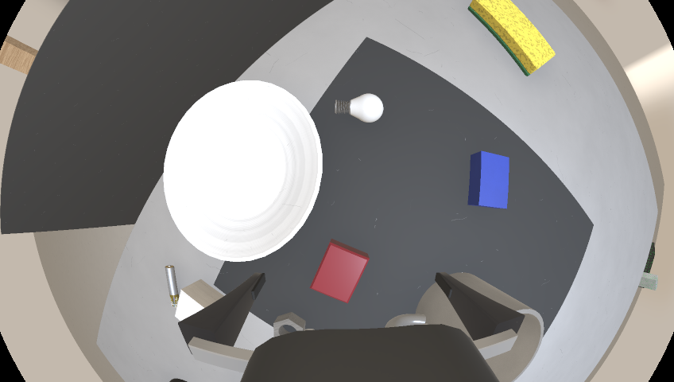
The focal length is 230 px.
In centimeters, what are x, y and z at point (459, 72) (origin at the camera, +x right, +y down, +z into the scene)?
(12.2, -11.8, 18.2)

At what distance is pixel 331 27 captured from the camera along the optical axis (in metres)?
0.189

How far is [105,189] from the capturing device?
0.380 meters

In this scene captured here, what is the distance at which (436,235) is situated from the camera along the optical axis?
176 millimetres

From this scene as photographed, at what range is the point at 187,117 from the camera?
0.167 metres

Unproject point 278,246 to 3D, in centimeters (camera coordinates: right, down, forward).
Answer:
(-4.2, 4.0, 15.8)

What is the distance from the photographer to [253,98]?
0.172m

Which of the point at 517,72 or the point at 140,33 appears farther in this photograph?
the point at 140,33

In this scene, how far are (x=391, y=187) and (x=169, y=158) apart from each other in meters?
0.199

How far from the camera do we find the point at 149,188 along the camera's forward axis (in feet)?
1.804

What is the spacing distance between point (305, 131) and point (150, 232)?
0.205 meters

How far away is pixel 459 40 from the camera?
18.3cm

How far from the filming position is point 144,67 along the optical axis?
11.62 inches

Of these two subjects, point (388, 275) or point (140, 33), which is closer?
point (388, 275)

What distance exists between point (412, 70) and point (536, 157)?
161 mm

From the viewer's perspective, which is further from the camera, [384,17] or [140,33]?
[140,33]

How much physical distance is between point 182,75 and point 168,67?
1.97 inches

